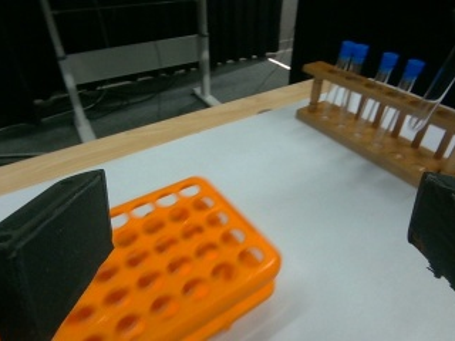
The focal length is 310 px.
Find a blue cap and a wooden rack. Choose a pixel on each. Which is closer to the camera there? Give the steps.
Blue cap: pixel (415, 64), depth ≈ 33.2 cm
Wooden rack: pixel (398, 152), depth ≈ 39.1 cm
Depths: 33.2 < 39.1
Answer: blue cap
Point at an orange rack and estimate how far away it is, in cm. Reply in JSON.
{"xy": [186, 273], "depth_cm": 21.2}
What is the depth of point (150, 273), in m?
0.211
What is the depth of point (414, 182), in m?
0.358
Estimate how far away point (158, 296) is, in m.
0.196
